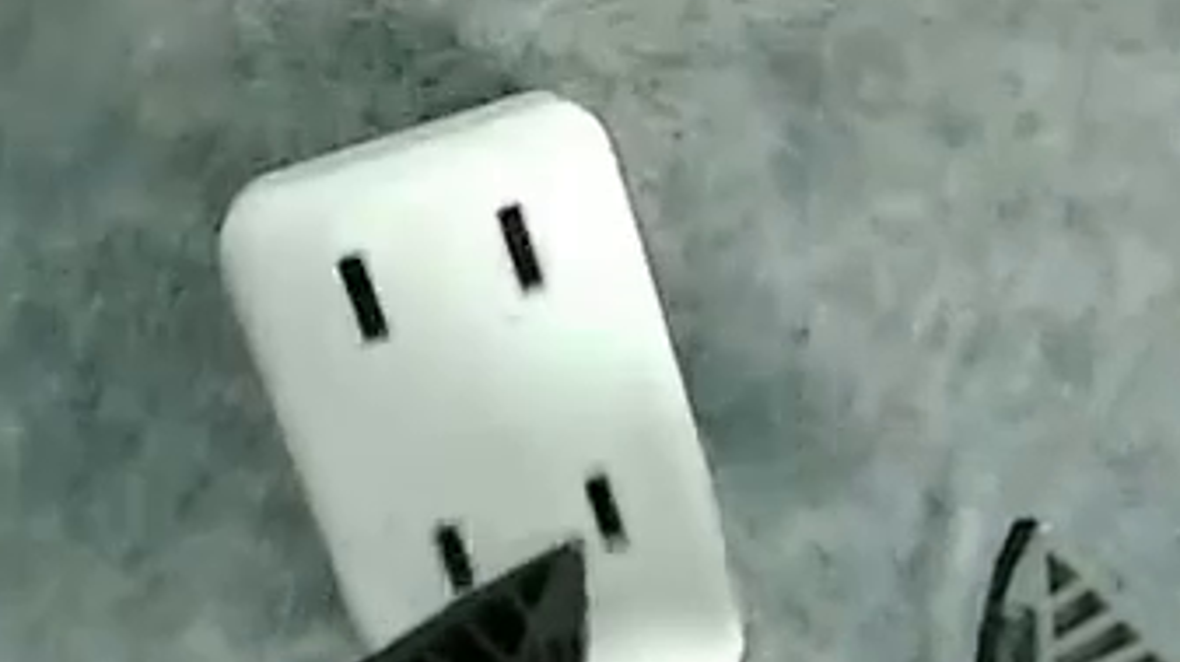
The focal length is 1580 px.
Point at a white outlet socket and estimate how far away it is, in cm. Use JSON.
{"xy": [481, 390], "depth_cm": 12.7}
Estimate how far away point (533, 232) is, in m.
0.125
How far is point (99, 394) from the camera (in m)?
0.135
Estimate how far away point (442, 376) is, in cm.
12.6
